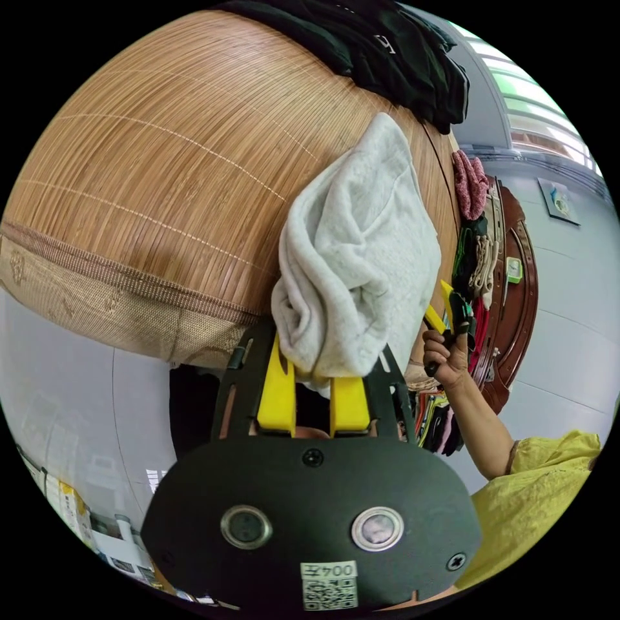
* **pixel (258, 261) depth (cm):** 18.8
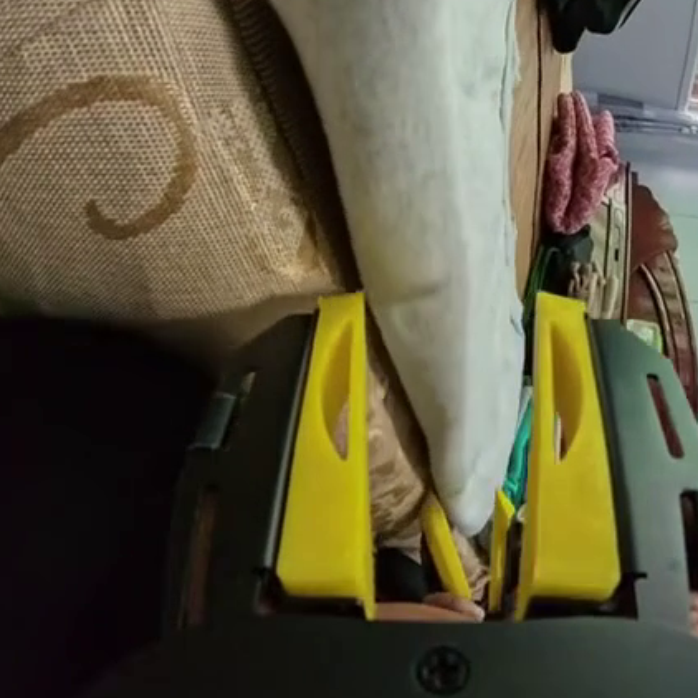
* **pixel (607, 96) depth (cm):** 251.0
